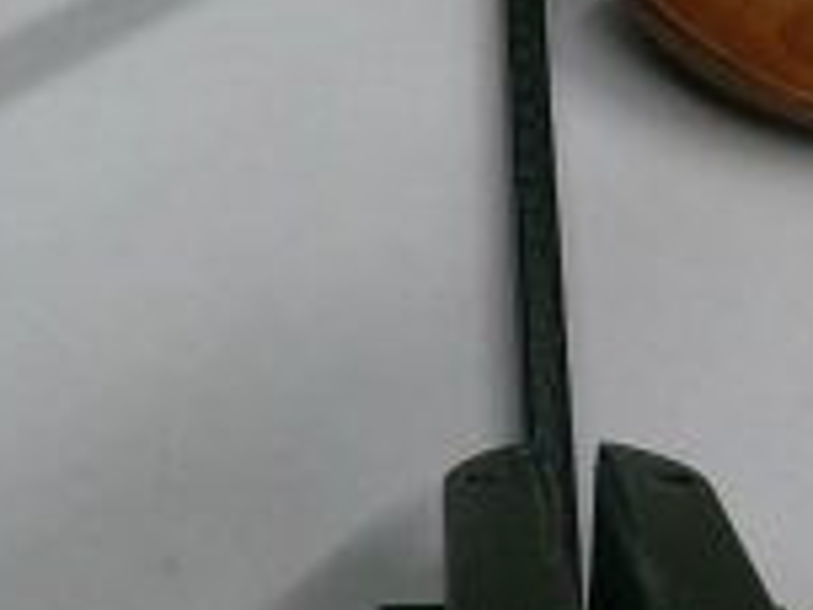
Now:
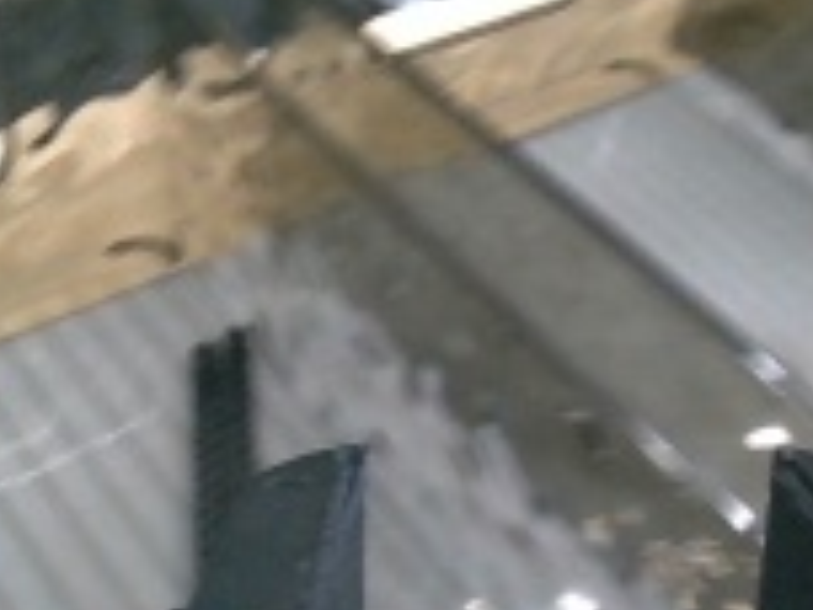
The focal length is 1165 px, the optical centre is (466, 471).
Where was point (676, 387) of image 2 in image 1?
out of view
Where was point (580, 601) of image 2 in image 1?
out of view
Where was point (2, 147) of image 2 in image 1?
out of view
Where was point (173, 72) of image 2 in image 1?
out of view
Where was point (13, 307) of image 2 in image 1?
out of view
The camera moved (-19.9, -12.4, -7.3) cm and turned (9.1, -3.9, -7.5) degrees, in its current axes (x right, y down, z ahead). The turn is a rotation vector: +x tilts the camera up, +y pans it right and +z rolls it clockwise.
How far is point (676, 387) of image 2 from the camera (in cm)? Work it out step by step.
Same point in image 1: out of view, so can't triangulate
Depth ~ 21.1 cm
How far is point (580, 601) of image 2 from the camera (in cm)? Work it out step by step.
Same point in image 1: out of view, so can't triangulate
Depth ~ 21.2 cm
